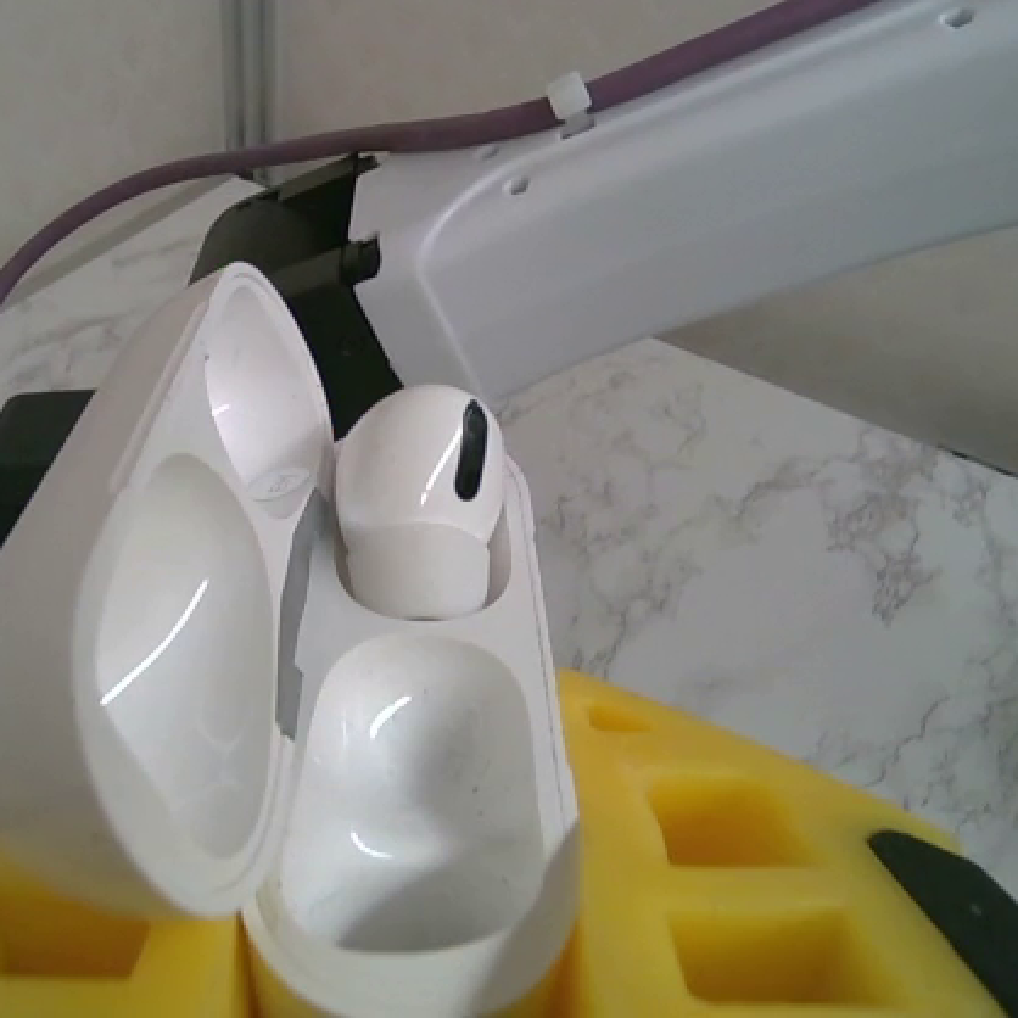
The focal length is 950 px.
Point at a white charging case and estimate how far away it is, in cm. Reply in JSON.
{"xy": [196, 736], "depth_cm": 5.8}
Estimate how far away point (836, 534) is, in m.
0.58
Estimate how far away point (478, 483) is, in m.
0.08
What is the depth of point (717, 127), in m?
0.20
